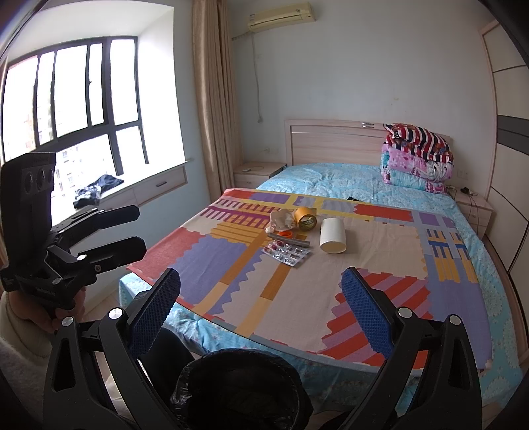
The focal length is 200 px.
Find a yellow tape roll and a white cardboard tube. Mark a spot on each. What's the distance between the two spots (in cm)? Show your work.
Yellow tape roll: pixel (304, 215), depth ≈ 46.4 cm
White cardboard tube: pixel (333, 242), depth ≈ 39.0 cm
Offset across the image ≈ 7.2 cm
Depth offset = 46.4 − 39.0 = 7.4 cm
Straight-line distance = √(offset across the image² + depth offset²) = √(7.2² + 7.4²) = 10.3 cm
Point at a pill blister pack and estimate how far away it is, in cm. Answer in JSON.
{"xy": [285, 253], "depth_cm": 42.1}
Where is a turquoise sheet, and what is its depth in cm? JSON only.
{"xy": [353, 182], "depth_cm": 145.0}
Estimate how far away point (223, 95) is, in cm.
182.7
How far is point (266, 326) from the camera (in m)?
0.27
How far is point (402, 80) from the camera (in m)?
1.26
